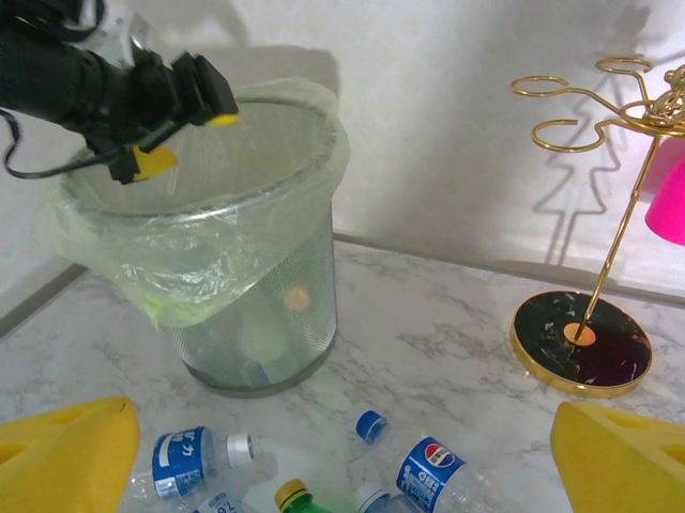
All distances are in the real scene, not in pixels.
Query: Find the distance between pixel (x=326, y=296) and pixel (x=588, y=305).
Result: 34.5 cm
Query: From the camera's point of view, is pixel (x=40, y=289) more than 55 cm away?
Result: yes
Query: Find the depth of pixel (x=681, y=332).
Result: 52.7 cm
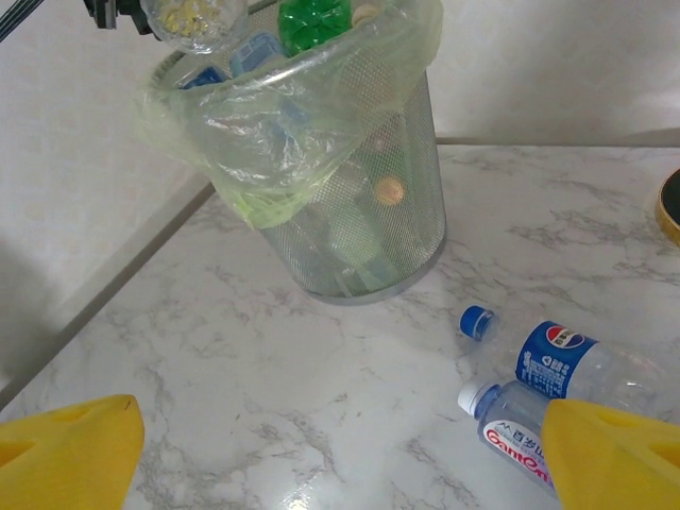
Query: Find the distance between pixel (x=509, y=462) and pixel (x=210, y=326).
Result: 38.4 cm
Query: From the camera's point of view, is pixel (x=210, y=326) more than 91 cm away?
Result: no
Query: Find the depth of pixel (x=267, y=204).
Result: 35.4 cm
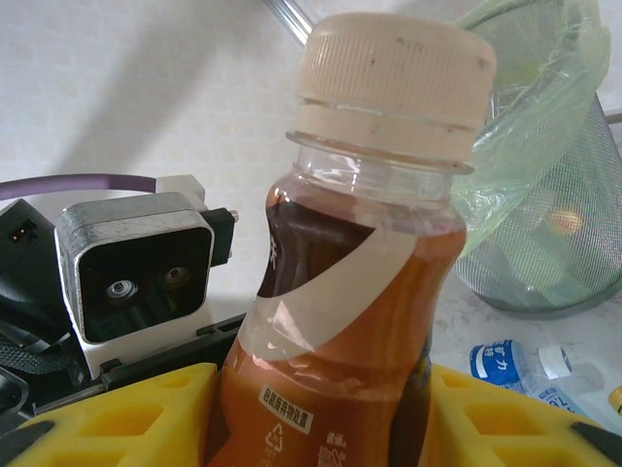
Query: Find the distance between pixel (x=578, y=86) and pixel (x=394, y=310).
Result: 32.5 cm
Query: From the camera's point of view, is pixel (x=535, y=378) more than 80 cm away?
Result: no
Query: Find the depth of pixel (x=163, y=326).
Result: 14.2 cm
